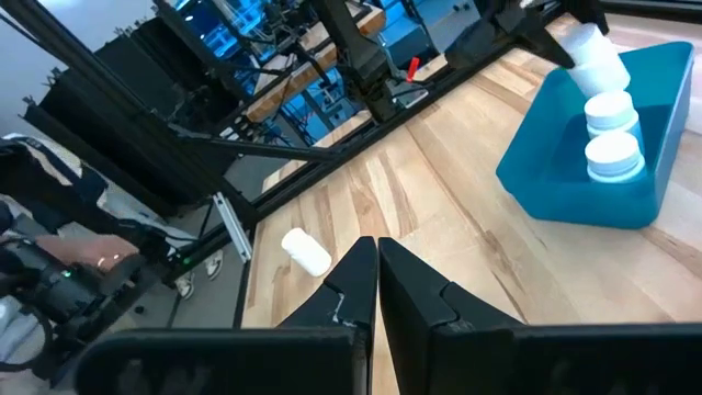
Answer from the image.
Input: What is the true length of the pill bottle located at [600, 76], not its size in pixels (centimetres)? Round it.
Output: Approximately 7 centimeters.
